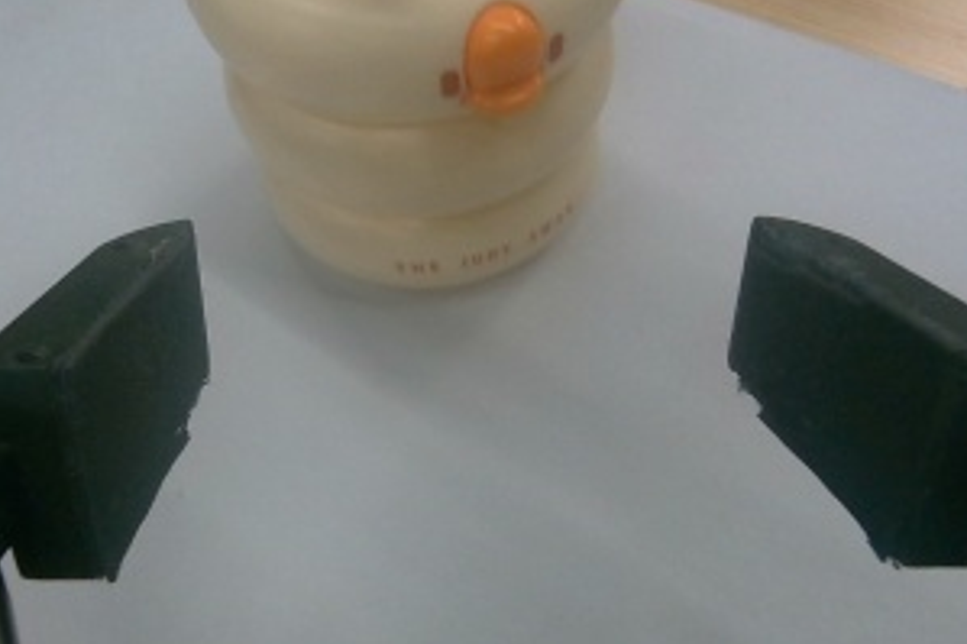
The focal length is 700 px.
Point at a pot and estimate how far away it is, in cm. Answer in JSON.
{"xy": [412, 72], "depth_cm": 13.4}
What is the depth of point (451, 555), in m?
0.17
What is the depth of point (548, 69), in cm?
14.1
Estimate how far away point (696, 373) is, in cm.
18.7
